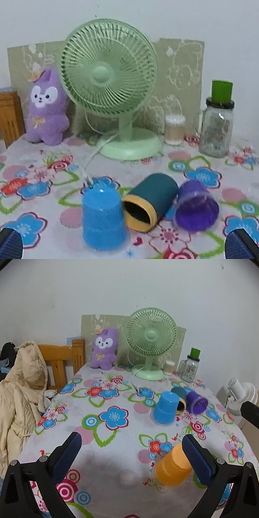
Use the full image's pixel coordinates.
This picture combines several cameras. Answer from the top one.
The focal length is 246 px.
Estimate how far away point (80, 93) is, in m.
0.513
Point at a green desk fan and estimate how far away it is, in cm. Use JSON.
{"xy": [111, 87], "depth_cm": 48.1}
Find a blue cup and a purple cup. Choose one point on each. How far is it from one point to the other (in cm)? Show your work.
Blue cup: at (103, 221), depth ≈ 32.0 cm
Purple cup: at (195, 211), depth ≈ 39.5 cm
Gap across the image ≈ 14.9 cm
Depth gap = 39.5 - 32.0 = 7.5 cm
Distance = sqrt(gap across the image^2 + depth gap^2) = sqrt(14.9^2 + 7.5^2) = 16.7 cm
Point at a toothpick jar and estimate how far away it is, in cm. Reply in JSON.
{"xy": [175, 130], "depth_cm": 64.6}
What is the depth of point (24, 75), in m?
0.707
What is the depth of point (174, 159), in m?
0.592
